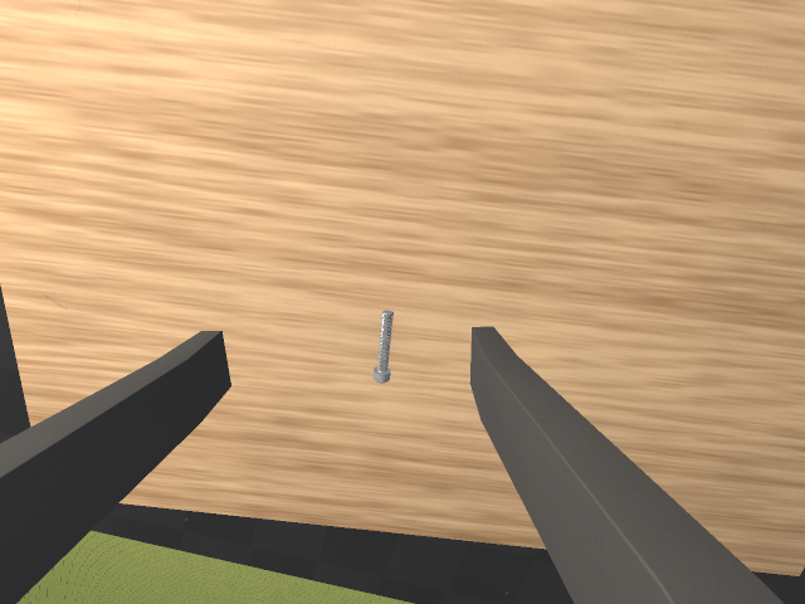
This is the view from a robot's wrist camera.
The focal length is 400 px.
What do the fingertips have to move, sideways, up/down and forward/back, to reach the spot at pixel (439, 169)? Round it.
right: 1 inch; up: 2 inches; forward: 2 inches
What do the fingertips have to move, sideways, up/down and forward/back, to reach the spot at pixel (785, 180)? Round it.
right: 6 inches; up: 2 inches; forward: 2 inches
What do the fingertips have to move, sideways, up/down and forward/back, to reach the spot at pixel (755, 154)? Round it.
right: 6 inches; up: 3 inches; forward: 2 inches
depth of the bolt
Round it.
approx. 7 inches
Please check if the fingers are aligned to the bolt within 2 inches. Reply YES or NO.
YES
